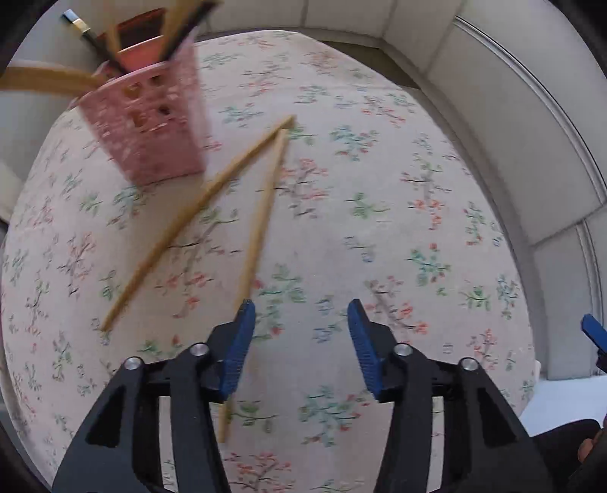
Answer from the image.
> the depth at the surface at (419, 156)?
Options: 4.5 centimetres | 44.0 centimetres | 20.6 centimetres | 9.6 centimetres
20.6 centimetres
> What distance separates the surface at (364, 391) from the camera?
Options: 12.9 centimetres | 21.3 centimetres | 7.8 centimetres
12.9 centimetres
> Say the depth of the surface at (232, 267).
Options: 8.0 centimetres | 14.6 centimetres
14.6 centimetres
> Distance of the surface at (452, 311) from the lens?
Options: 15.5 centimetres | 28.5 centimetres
15.5 centimetres
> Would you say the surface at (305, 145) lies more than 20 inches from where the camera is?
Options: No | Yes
No
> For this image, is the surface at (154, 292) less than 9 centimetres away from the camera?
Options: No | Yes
No
